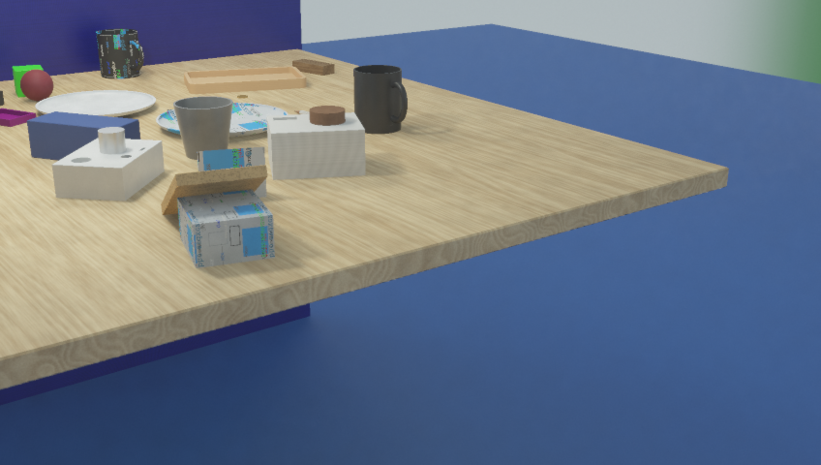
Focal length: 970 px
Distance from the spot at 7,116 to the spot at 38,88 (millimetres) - 119 mm
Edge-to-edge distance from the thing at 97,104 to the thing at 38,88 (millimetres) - 21 mm
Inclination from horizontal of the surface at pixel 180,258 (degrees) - 0 degrees
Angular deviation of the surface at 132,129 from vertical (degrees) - 0 degrees
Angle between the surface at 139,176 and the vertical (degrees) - 0 degrees
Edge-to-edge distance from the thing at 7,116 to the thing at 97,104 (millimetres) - 8 mm
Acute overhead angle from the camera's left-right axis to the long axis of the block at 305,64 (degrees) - 41 degrees
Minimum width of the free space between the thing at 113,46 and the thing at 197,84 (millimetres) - 86 mm
